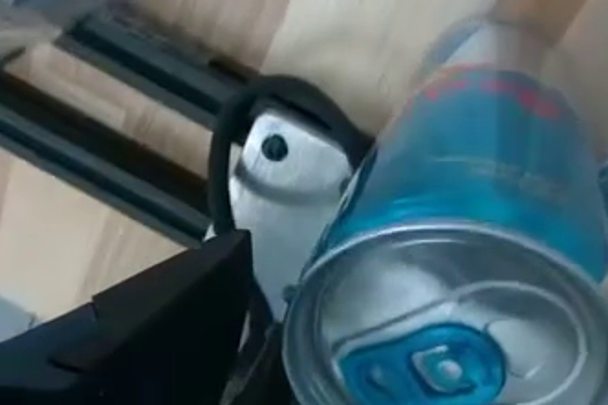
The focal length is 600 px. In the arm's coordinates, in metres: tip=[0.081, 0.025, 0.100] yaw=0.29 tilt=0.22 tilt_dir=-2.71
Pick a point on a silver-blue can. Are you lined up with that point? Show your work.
Silver-blue can: at (460, 319)
Where the gripper would land: (479, 100)
Offset right in the image: about 0.007 m, ignoring height (the point only appears left of the landing spot because of the viewpoint)
Offset up in the image: about 0.006 m, ignoring height (the point only appears below the landing spot because of the viewpoint)
Image right, in the arm's axes = (cos(yaw), sin(yaw)) = (cos(0.29), sin(0.29)) = (0.958, 0.286)
Image up, in the arm's axes = (-sin(yaw), cos(yaw)) = (-0.286, 0.958)
Move = offset right * image right + offset up * image up = 0.007 * (0.958, 0.286) + 0.006 * (-0.286, 0.958) = (0.005, 0.008) m
Goal = tip + move = (0.081, 0.025) + (0.005, 0.008) = (0.086, 0.033) m
Length of the move = sqrt(0.005^2 + 0.008^2) = 0.009 m
Lined up (within 0.02 m)? 0.009 < 0.02, so yes
